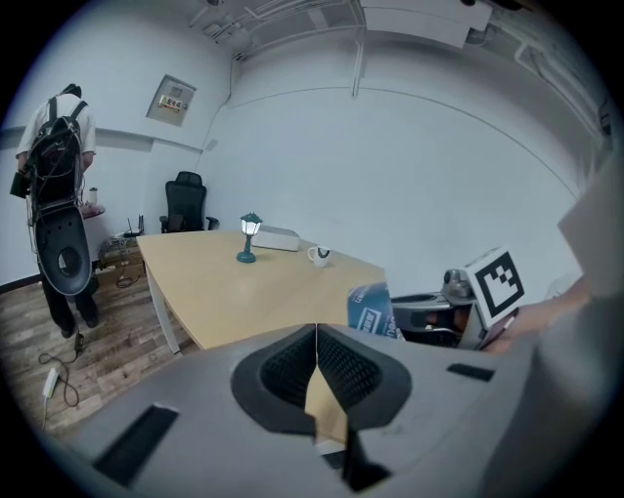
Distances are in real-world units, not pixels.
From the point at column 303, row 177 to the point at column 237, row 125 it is 121.7 cm.
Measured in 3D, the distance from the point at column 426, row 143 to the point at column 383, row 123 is 33.8 cm.
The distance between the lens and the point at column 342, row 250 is 107.9 cm.
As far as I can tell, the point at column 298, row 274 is 56.5 cm from the camera.
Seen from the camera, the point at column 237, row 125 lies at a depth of 132.3 cm.
